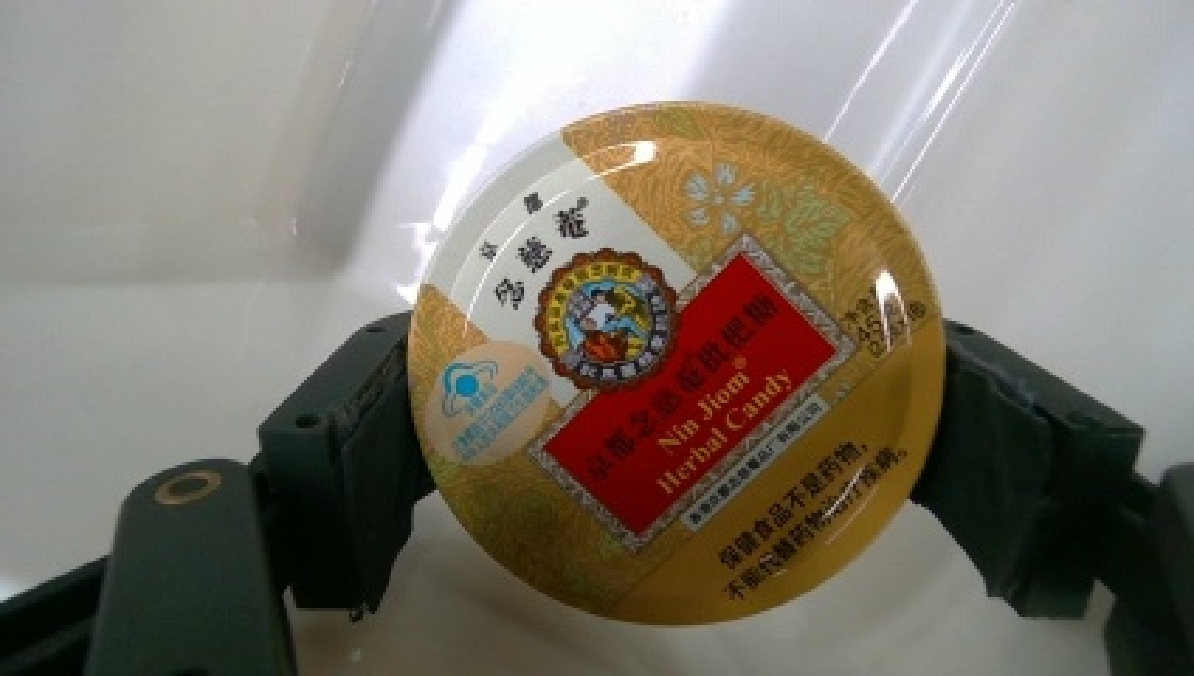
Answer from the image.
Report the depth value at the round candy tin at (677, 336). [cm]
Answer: Roughly 7.4 centimeters.
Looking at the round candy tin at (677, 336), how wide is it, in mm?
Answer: Roughly 65 millimeters.
